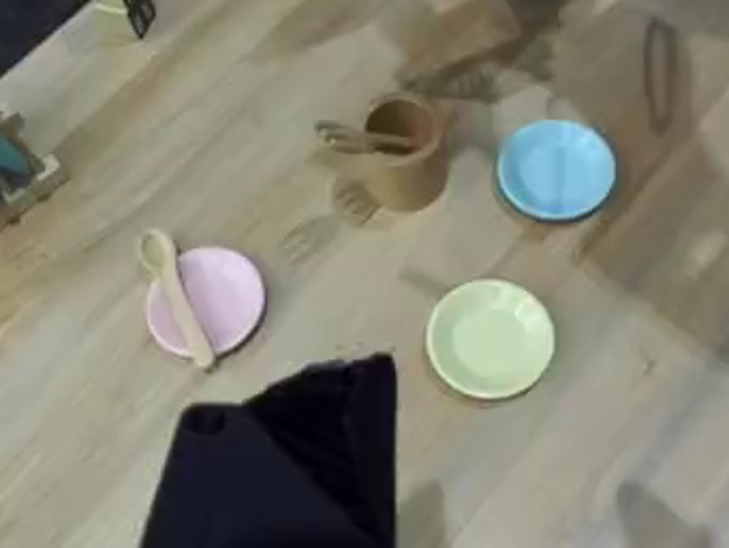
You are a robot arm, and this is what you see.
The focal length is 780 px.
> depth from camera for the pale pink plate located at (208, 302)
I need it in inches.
20.8 in.
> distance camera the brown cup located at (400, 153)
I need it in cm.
53.0 cm.
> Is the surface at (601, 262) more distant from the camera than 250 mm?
Yes.
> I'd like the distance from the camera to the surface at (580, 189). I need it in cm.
52.8 cm.
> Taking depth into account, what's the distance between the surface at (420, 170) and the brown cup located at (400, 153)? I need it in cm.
3.8 cm.
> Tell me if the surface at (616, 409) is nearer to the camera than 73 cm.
Yes.
